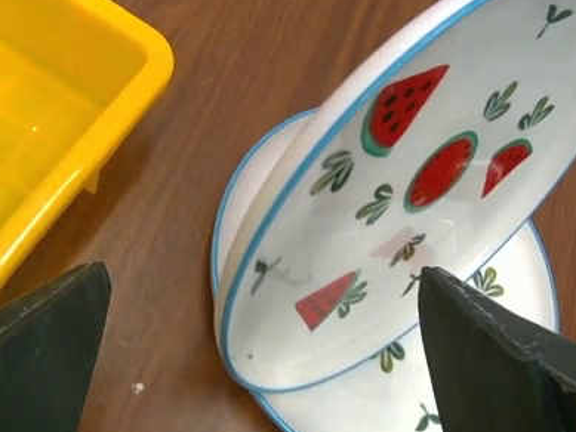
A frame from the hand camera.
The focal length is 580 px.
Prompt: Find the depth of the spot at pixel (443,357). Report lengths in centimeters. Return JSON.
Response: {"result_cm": 13.0}

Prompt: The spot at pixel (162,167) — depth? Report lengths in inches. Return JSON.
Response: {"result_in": 12.0}

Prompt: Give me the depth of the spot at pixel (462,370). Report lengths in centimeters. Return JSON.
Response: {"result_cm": 11.5}

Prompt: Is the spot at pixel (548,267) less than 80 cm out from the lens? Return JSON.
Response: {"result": true}

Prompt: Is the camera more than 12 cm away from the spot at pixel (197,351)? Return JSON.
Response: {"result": true}

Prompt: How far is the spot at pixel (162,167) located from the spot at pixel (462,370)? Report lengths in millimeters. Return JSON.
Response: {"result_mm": 221}

